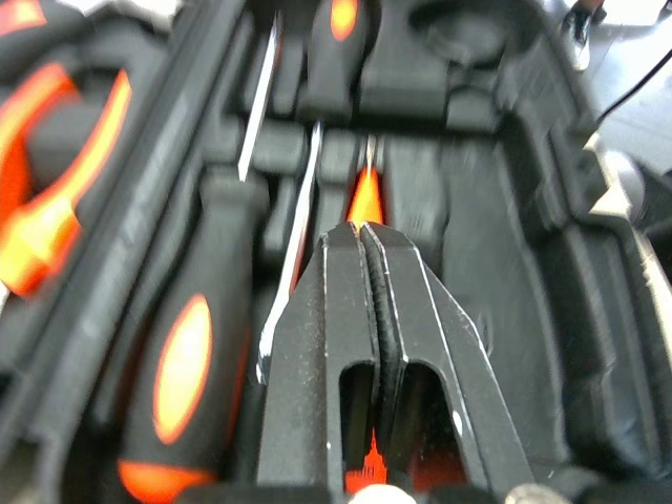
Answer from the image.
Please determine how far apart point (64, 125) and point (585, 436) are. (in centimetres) About 20.2 centimetres.
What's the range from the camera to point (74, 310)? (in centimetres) About 10.8 centimetres.
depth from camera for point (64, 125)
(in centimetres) About 15.2 centimetres.
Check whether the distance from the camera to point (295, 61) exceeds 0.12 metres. Yes.
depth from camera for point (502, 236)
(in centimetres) About 15.8 centimetres.
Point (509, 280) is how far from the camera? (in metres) About 0.148 metres.
